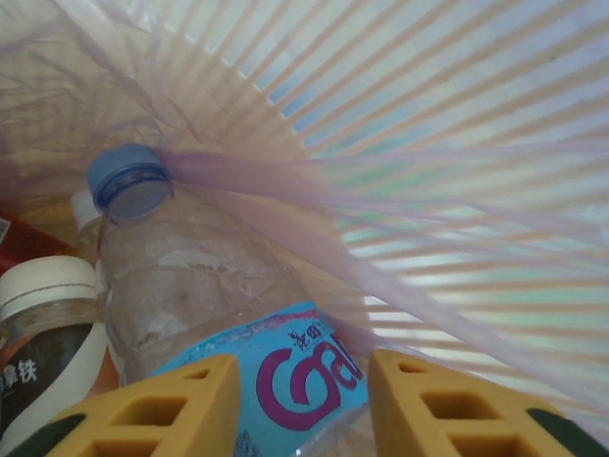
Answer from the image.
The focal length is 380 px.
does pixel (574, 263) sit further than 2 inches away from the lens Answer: yes
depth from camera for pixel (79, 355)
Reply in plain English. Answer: The camera is 4.9 inches from pixel (79, 355).
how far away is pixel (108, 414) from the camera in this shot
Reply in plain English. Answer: It's about 2.5 inches away.
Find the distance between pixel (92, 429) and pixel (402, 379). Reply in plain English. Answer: Close to 2.2 inches.
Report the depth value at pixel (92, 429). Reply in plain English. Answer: I'd say 2.3 inches.
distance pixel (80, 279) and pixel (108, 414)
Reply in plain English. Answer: About 3.6 inches.
